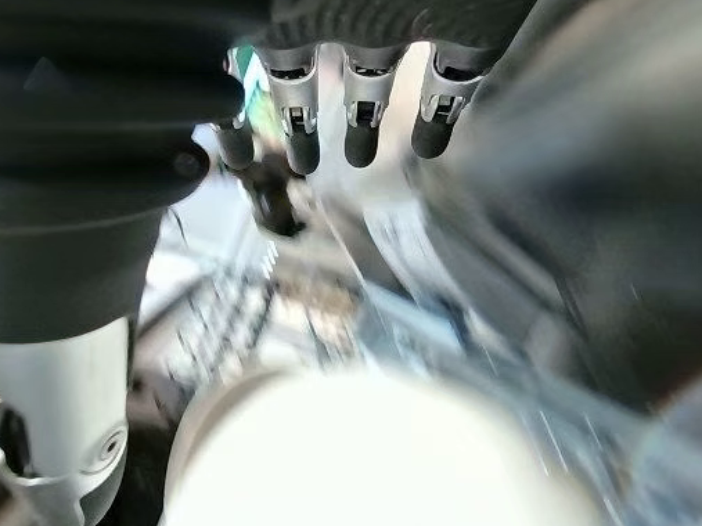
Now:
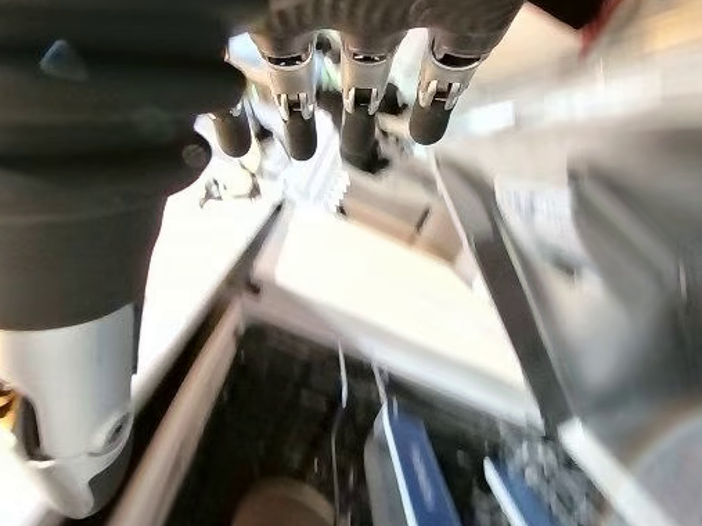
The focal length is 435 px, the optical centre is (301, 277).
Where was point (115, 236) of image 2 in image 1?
on the gripper
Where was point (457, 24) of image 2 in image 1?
on the gripper
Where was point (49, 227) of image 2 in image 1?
on the gripper
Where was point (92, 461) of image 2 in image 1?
on the gripper
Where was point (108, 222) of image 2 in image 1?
on the gripper
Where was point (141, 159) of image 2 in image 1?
on the gripper
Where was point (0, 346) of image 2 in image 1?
on the gripper
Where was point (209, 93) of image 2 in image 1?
on the gripper
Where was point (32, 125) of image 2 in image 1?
on the gripper
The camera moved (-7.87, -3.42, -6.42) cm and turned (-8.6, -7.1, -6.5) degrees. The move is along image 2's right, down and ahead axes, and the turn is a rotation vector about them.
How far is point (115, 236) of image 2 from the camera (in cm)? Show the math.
In image 1: it moves with the camera, so can't triangulate
Estimated depth ≈ 6.7 cm
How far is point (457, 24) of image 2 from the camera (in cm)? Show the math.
In image 1: it moves with the camera, so can't triangulate
Estimated depth ≈ 8.2 cm
